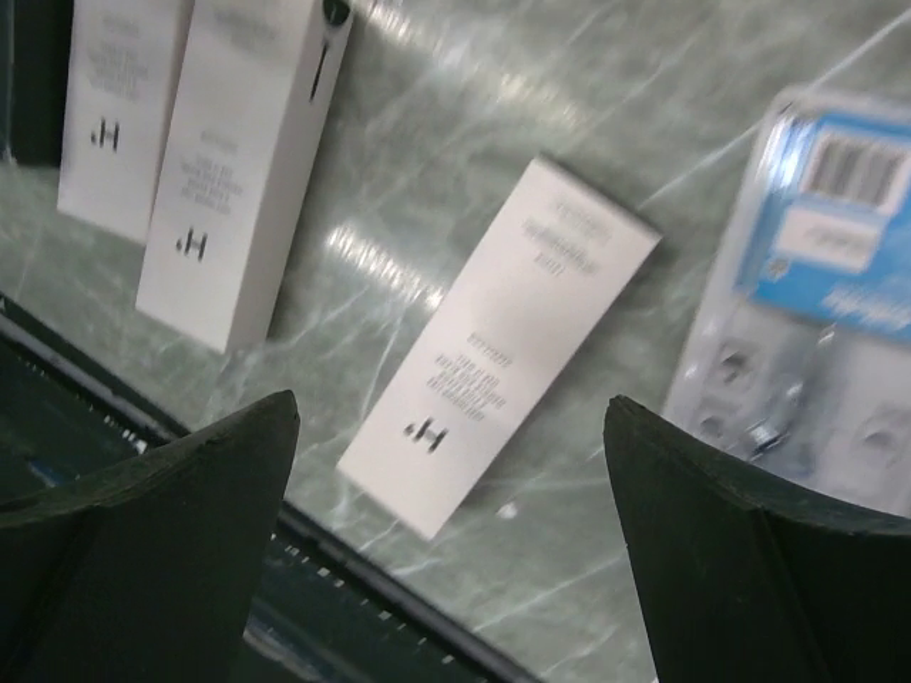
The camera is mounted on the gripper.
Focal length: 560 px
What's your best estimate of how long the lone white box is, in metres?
0.165 m.

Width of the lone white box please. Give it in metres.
0.056 m.

